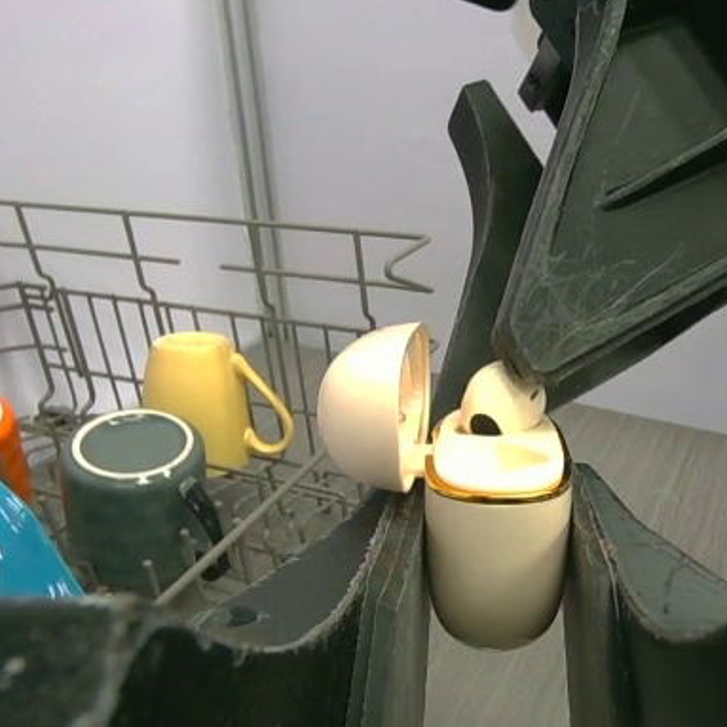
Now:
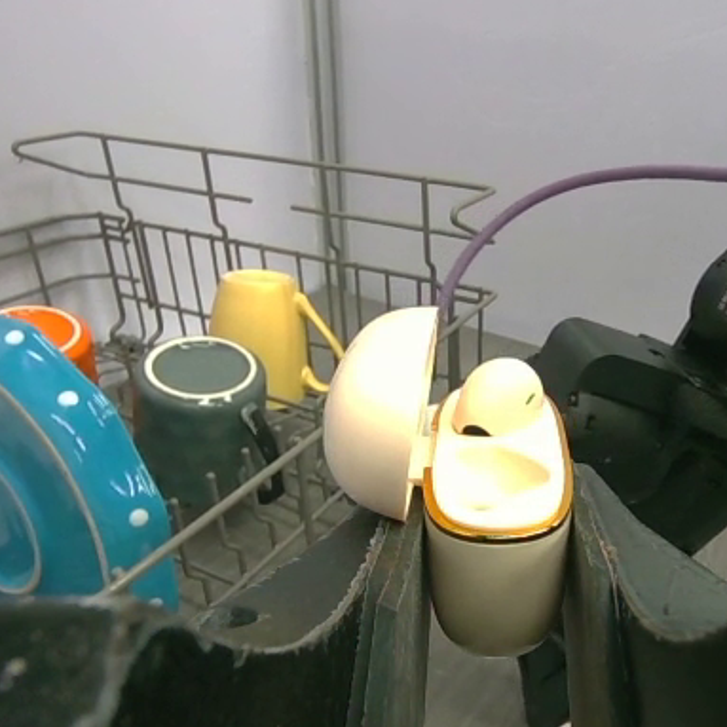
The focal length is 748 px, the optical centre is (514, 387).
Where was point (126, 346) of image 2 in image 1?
[57, 417]
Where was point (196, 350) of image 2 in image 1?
[126, 425]
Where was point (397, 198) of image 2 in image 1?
[330, 252]
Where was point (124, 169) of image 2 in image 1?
[42, 237]
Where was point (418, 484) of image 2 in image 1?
moved
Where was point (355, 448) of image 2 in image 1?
moved
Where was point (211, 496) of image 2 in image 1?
[151, 585]
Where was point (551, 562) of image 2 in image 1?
moved
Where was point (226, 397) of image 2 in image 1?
[163, 473]
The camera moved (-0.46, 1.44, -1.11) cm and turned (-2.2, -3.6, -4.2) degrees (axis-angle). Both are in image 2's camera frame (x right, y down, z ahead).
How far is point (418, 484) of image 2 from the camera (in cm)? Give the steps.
Match in image 1: it moved, so can't triangulate
Estimated depth ~ 11.2 cm
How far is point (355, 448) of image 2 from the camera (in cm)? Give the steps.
Match in image 1: it moved, so can't triangulate
Estimated depth ~ 10.2 cm
